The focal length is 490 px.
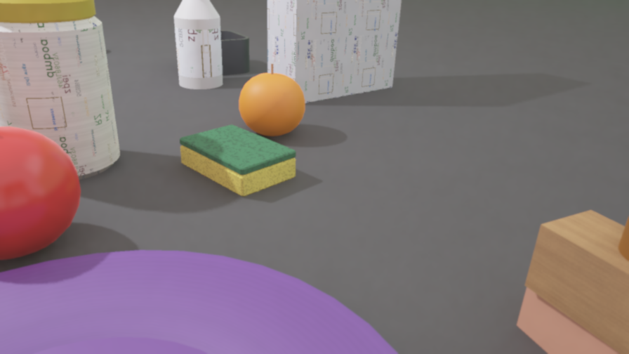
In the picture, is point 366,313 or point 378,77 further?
point 378,77

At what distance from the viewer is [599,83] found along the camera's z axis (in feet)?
2.501

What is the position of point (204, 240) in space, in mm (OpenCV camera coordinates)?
(-70, 41, 313)

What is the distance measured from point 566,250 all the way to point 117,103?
0.511 m

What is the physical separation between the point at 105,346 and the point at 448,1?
2.117m

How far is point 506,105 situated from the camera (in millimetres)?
627

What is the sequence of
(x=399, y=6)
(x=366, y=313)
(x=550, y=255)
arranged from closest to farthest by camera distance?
(x=550, y=255) → (x=366, y=313) → (x=399, y=6)

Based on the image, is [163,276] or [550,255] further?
[163,276]

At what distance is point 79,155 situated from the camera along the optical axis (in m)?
0.374

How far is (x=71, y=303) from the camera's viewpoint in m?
0.239

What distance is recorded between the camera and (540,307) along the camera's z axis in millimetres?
235

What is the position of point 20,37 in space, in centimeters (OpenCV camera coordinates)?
(-19.7, -9.4, 32.8)

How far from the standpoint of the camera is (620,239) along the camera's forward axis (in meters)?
0.204

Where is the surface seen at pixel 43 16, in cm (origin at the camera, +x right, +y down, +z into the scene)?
(-18.3, -10.8, 33.1)

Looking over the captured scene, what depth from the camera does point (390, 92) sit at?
66.6 cm

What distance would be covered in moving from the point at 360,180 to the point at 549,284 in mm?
200

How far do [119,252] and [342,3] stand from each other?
0.423 meters

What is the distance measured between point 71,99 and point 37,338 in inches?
7.61

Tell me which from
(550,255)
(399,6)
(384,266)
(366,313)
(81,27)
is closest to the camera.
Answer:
(550,255)

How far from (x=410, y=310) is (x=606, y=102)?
55.5 centimetres

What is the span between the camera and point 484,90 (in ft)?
2.270

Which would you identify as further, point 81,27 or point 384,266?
point 81,27

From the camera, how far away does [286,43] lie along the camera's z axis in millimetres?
577
